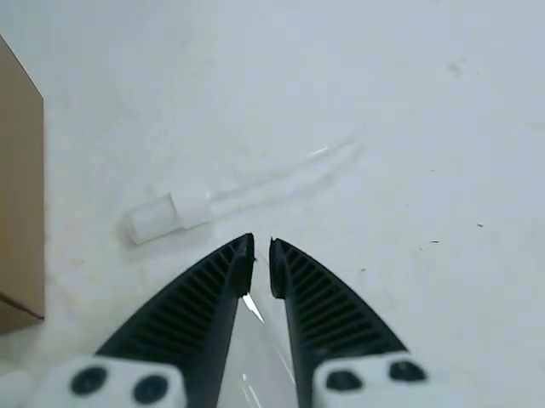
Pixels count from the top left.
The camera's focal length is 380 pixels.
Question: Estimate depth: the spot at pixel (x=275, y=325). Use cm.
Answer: 17.0

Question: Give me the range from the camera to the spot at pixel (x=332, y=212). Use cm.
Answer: 20.3

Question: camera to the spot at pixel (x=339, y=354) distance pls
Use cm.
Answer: 8.3

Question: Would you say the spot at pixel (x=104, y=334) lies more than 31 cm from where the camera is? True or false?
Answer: false

